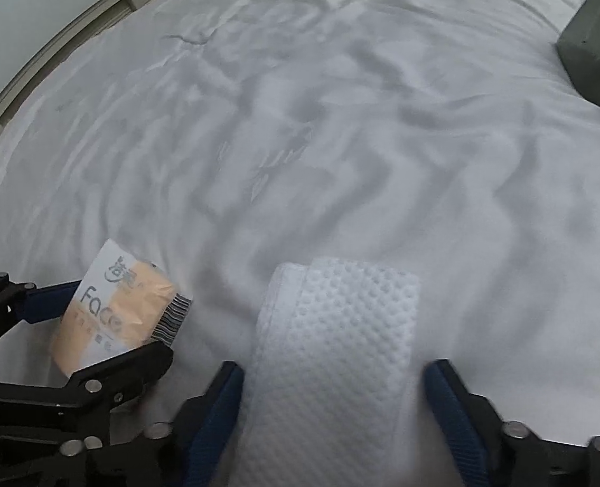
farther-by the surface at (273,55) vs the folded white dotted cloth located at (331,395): 14.6 centimeters
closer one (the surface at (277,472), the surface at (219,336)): The surface at (277,472)
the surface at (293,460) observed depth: 9.2 centimeters
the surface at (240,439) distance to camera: 9.9 centimeters
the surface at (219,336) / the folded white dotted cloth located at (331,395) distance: 5.3 centimeters
